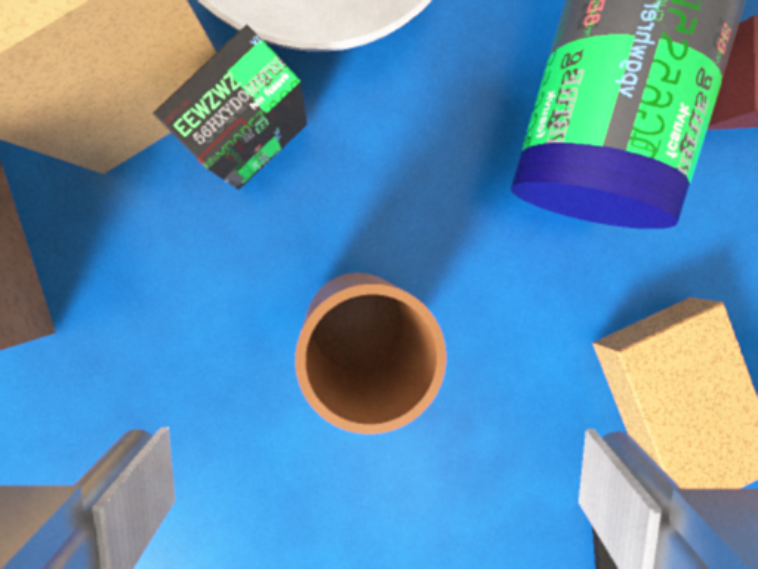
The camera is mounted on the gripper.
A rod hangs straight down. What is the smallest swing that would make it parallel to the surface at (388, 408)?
0°.
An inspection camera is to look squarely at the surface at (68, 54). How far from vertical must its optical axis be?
90°.
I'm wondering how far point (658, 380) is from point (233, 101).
20.7 centimetres.
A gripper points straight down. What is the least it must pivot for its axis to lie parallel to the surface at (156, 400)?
90°.
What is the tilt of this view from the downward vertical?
7°.
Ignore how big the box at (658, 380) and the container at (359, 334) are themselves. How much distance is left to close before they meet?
8.9 centimetres.
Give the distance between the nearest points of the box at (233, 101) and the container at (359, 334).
5.6 centimetres.
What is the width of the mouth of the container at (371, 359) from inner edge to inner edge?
4.1 centimetres.
